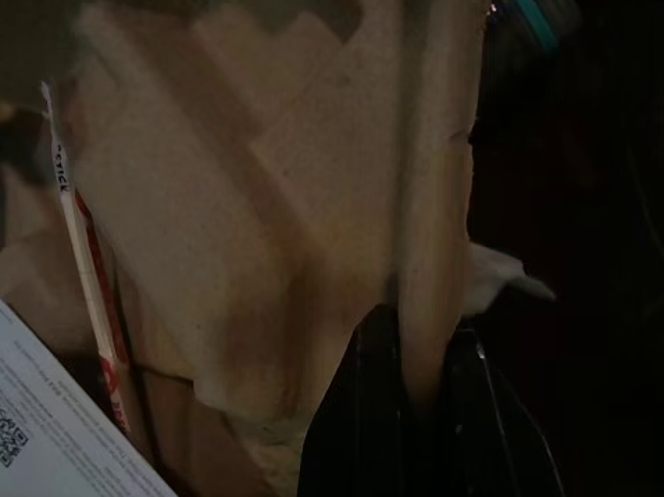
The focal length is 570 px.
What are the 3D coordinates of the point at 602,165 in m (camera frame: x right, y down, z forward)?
(0.073, -0.022, 0.150)

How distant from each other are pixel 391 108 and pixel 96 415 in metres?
0.102

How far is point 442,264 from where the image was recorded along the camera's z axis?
86 mm

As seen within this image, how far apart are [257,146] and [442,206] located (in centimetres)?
5.2

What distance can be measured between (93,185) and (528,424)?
106mm

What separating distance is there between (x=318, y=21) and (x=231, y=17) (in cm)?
2.4

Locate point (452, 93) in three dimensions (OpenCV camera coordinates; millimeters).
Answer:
(19, -24, 87)

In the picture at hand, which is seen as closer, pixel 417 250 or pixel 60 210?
pixel 417 250

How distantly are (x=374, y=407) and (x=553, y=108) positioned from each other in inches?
4.59

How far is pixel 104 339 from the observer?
0.449 feet

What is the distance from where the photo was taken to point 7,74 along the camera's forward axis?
0.133 metres

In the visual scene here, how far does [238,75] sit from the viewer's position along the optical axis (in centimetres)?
13.1

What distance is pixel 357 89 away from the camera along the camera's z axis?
0.113m

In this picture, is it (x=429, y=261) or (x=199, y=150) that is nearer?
(x=429, y=261)

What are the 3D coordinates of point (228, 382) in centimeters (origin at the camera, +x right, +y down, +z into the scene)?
(-2.0, 2.6, 11.2)

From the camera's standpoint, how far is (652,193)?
0.470 feet

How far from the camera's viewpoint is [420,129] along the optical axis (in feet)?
0.292

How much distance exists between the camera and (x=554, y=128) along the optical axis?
0.514 feet

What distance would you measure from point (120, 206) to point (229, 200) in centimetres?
2.9

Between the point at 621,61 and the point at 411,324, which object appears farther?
the point at 621,61

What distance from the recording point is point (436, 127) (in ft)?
0.285
